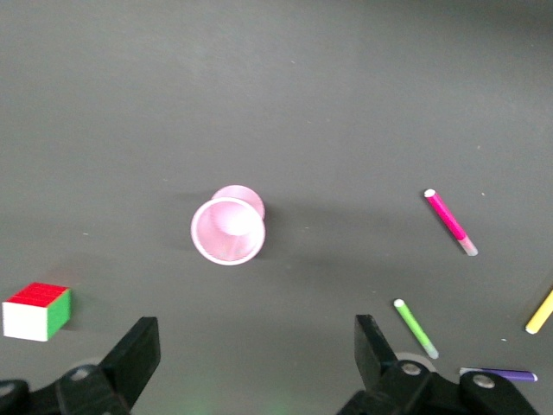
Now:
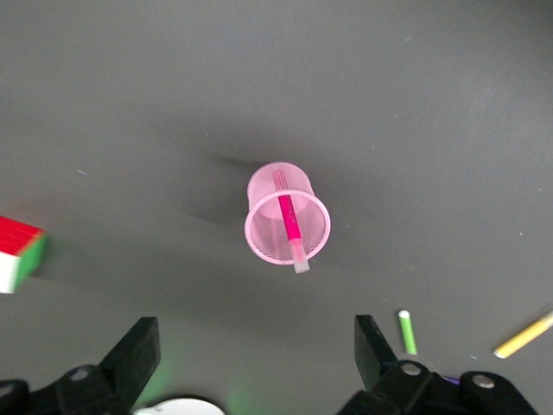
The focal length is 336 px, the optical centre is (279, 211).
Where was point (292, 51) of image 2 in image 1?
[209, 99]
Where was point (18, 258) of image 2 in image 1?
[47, 309]
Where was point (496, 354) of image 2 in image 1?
[528, 330]
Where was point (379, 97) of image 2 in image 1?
[290, 112]
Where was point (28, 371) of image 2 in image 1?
out of view
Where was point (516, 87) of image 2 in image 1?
[406, 68]
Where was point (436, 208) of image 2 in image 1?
[384, 191]
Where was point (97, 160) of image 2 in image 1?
[93, 221]
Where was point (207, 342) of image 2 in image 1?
[221, 367]
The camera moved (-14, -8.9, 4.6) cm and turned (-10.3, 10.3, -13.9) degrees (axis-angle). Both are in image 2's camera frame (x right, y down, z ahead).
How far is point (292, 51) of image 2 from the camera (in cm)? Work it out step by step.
Match in image 1: (209, 99)
Lens distortion: small
Without the rotation = (209, 99) rotated by (10.3, -10.3, 13.9) degrees = (176, -5)
Parallax in x = 176 - 292 = -116 px
Pixels from centre = 176 - 279 = -103 px
Depth = (focal length · move right - pixels from centre · move ahead) / parallax = (336 · (-14) - (-103) · 4.6) / (-116) = (-4704 - (-473.8)) / (-116) = -4230.2 / (-116) = 36.5 cm
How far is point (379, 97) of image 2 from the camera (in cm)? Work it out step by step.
Match in image 1: (290, 112)
Lens distortion: small
Without the rotation = (290, 112) rotated by (10.3, -10.3, 13.9) degrees = (261, 40)
Parallax in x = 261 - 379 = -118 px
Pixels from centre = 261 - 279 = -18 px
Depth = (focal length · move right - pixels from centre · move ahead) / parallax = (336 · (-14) - (-18) · 4.6) / (-118) = (-4704 - (-82.8)) / (-118) = -4621.2 / (-118) = 39.2 cm
